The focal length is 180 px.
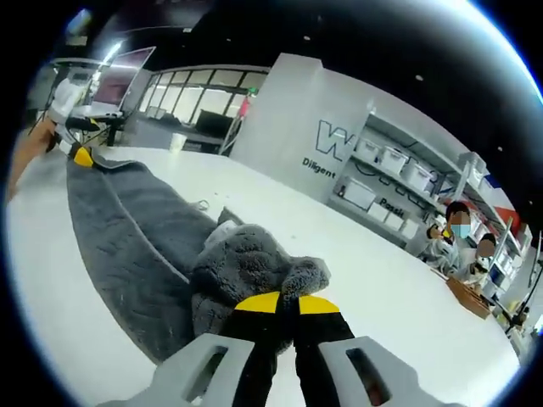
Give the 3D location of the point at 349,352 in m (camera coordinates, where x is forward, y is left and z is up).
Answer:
(0.050, -0.027, -0.055)

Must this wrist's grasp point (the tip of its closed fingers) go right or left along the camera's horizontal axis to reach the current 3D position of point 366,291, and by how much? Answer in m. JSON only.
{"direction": "right", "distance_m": 0.165}

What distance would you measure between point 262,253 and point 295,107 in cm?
282.1

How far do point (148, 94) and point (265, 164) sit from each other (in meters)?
5.350

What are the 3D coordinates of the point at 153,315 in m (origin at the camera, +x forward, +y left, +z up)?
(0.110, 0.113, -0.092)

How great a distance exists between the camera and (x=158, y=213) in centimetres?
24.8

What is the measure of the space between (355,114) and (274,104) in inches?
49.56

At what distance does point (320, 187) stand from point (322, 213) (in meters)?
1.882

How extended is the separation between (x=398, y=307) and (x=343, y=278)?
0.155m

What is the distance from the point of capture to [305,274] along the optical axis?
11.6cm

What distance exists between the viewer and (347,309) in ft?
0.784

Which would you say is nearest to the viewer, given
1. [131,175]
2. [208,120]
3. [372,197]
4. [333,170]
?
[131,175]

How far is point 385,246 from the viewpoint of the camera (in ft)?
2.396

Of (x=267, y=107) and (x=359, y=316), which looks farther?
(x=267, y=107)

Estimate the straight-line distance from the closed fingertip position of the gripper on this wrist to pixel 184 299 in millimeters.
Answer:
114

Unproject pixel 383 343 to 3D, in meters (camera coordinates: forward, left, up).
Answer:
(0.178, -0.152, -0.196)

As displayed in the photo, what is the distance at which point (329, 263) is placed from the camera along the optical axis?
1.196 ft

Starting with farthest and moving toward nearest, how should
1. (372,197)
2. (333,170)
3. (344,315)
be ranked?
(333,170), (372,197), (344,315)

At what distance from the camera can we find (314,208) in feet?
2.585

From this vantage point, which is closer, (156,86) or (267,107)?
(267,107)

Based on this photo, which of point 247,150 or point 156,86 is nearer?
point 247,150

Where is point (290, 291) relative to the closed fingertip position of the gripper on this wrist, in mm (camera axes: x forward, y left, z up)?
(-21, 5, 4)

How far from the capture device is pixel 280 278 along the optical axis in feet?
0.408

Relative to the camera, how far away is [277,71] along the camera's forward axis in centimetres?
230.0

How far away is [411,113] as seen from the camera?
1903mm

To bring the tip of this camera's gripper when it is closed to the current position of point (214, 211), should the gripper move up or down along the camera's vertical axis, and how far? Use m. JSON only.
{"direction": "up", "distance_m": 0.055}

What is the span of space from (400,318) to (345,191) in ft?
6.588
